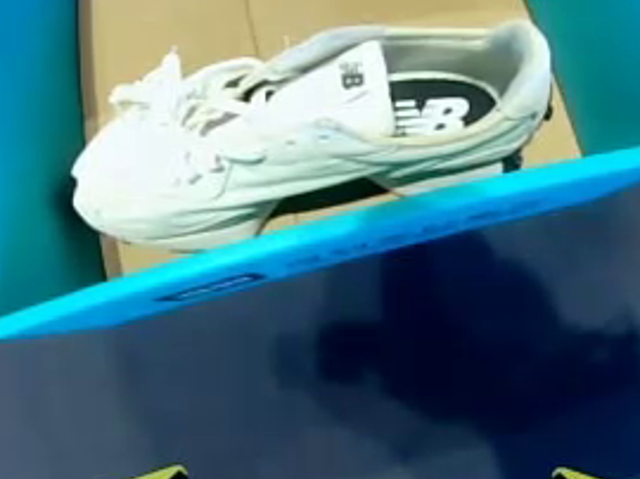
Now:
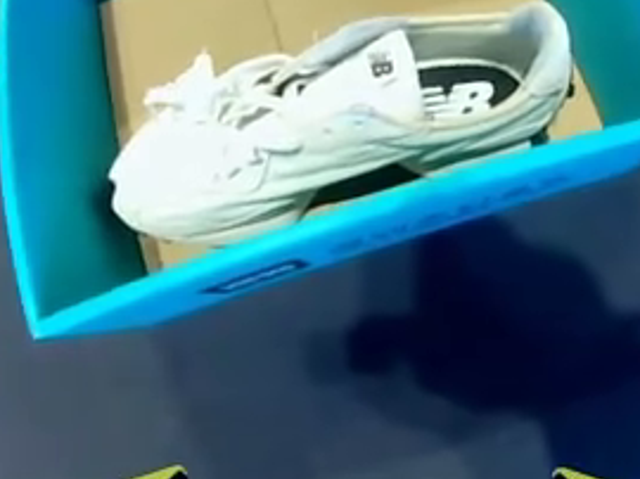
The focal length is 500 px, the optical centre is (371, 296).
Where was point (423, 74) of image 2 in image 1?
[395, 88]
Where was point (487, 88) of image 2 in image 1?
[462, 105]
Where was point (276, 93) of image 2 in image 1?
[243, 99]
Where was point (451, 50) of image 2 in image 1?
[428, 64]
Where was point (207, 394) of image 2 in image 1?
[159, 400]
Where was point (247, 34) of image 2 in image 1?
[222, 34]
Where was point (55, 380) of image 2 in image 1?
[10, 375]
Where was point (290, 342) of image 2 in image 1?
[245, 353]
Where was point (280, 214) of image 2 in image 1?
[241, 222]
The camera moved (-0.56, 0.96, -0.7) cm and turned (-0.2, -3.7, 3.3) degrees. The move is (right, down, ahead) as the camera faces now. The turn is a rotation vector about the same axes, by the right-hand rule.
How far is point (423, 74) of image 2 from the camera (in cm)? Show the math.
Same point in image 1: (395, 88)
Lens distortion: too large to triangulate
Estimated depth ≈ 29.1 cm
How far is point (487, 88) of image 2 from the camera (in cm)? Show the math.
Same point in image 1: (462, 105)
Lens distortion: too large to triangulate
Estimated depth ≈ 29.0 cm
